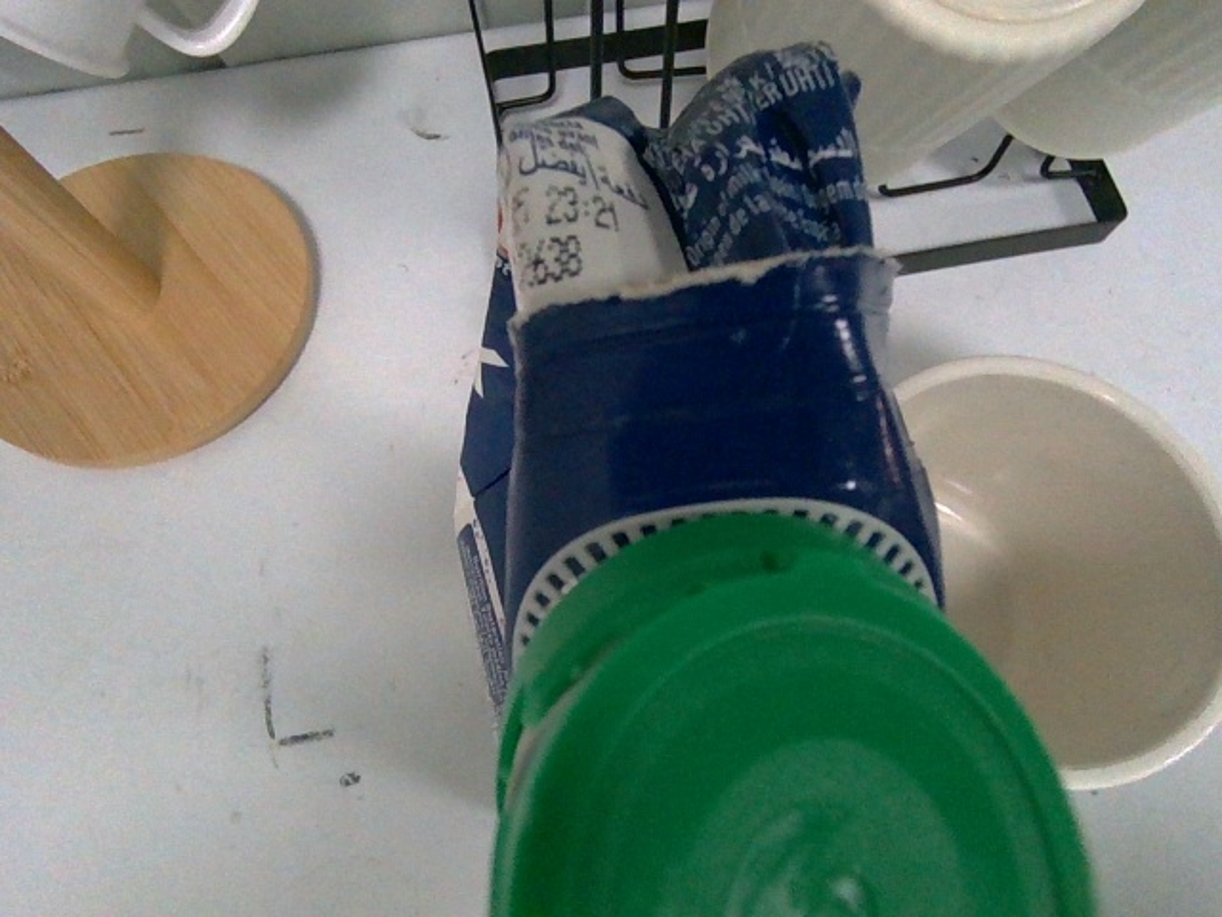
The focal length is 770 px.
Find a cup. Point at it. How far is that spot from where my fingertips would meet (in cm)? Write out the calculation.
Where the fingertips would meet: pixel (677, 630), depth: about 10.2 cm
Cup: pixel (1070, 554), depth: about 20.8 cm
Forward = object depth - fingertip depth = 20.8 - 10.2 = 10.6 cm
Right of the fingertips: about 11.7 cm
Down from the fingertips: about 0.2 cm
Total distance = sqrt(forward^2 + right^2 + down^2) = sqrt(10.6^2 + 11.7^2 + 0.2^2) = 15.8 cm
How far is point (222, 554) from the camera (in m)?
0.246
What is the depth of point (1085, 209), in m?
0.286
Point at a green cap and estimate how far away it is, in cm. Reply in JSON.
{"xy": [783, 747], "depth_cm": 5.8}
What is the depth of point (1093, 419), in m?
0.176
